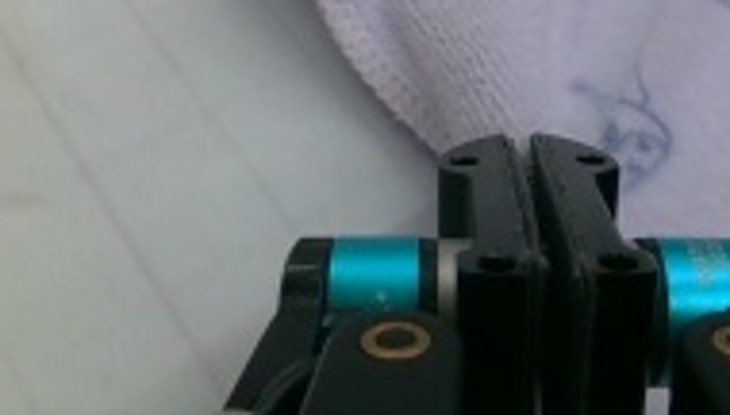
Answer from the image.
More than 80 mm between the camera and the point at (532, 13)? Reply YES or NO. YES.
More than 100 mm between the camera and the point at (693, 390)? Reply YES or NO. NO.
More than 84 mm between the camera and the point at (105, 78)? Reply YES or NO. YES.
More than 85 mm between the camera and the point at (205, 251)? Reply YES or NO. YES.
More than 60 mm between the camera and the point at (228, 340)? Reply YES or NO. YES.
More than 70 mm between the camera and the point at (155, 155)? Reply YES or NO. YES.
